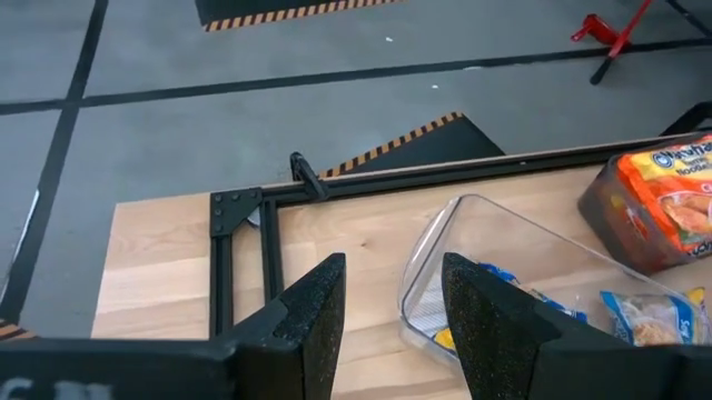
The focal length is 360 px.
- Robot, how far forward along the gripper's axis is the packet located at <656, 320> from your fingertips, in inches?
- About 8.1 inches
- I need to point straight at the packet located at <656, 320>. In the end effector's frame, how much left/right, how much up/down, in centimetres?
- Right by 29.2 centimetres and down by 18.0 centimetres
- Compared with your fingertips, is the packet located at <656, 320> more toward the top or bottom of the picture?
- Bottom
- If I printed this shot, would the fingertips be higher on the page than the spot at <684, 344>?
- Yes
